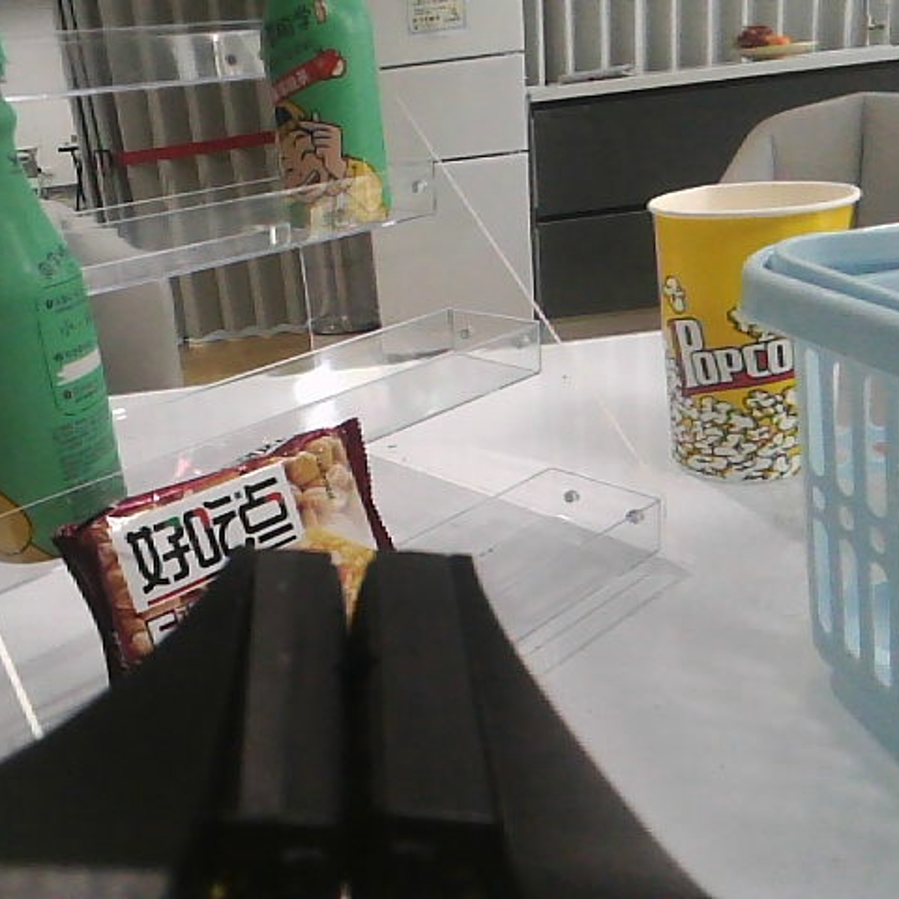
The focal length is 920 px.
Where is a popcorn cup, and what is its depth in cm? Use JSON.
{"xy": [733, 397], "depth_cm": 57.8}
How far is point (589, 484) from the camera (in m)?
0.622
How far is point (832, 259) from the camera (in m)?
0.391
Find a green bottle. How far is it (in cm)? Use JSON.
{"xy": [0, 304], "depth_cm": 34.7}
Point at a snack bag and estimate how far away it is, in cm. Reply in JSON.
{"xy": [147, 557], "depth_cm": 35.2}
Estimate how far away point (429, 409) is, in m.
0.503
